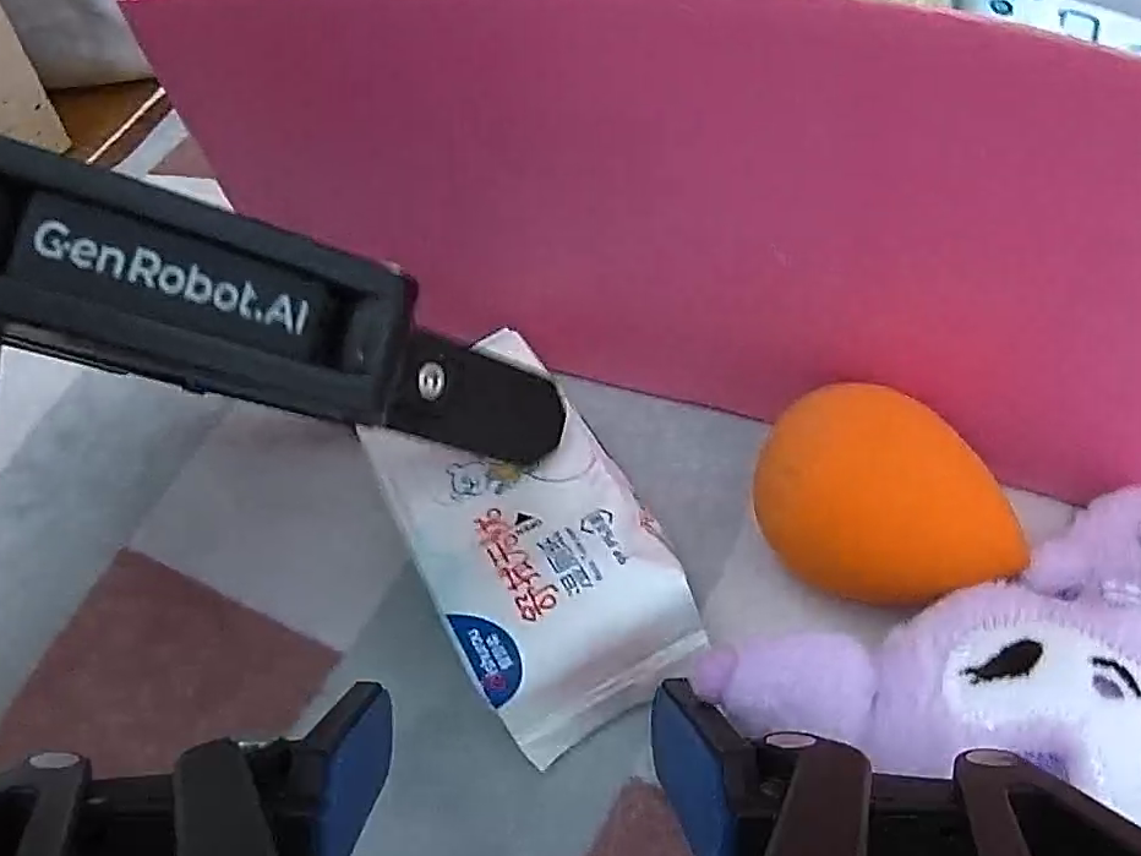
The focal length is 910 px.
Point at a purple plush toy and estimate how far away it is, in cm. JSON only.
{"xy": [1080, 691], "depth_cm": 11.6}
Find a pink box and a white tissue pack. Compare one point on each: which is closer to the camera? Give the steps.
Pink box: at (896, 201), depth ≈ 13.1 cm
White tissue pack: at (541, 581), depth ≈ 16.3 cm
Depths: 13.1 < 16.3
Answer: pink box
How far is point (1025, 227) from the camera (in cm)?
12.2
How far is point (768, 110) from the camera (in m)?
0.13
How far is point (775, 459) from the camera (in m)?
0.16
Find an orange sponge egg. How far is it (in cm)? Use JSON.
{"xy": [872, 507], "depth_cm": 15.1}
